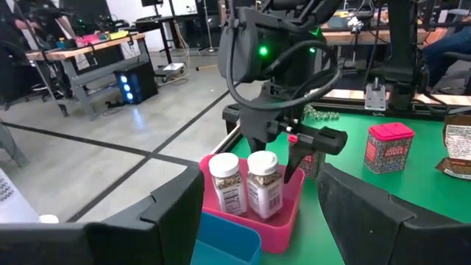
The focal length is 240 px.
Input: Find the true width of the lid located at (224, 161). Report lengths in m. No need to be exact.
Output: 0.05 metres
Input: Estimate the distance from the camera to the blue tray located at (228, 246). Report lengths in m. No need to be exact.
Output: 0.35 metres
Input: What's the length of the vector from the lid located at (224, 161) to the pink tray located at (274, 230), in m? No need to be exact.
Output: 0.13 metres
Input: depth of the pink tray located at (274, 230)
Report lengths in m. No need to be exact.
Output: 0.31 metres
